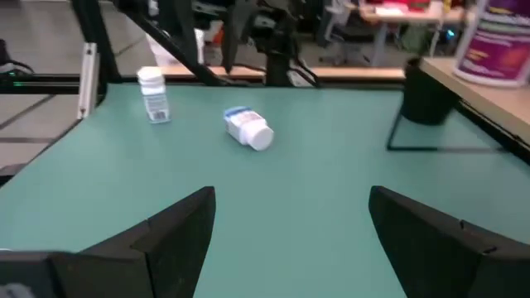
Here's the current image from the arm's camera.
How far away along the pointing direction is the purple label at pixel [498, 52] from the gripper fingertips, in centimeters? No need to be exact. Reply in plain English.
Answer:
Estimated 16 cm.
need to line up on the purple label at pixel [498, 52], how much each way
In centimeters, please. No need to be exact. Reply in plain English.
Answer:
It needs 20 cm right and 5 cm up.
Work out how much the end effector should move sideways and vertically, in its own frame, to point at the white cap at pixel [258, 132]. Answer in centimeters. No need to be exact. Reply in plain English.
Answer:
Go 2 cm left and 6 cm down.
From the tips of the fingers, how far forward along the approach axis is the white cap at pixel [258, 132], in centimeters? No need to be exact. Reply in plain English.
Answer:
28 cm from the fingertips.
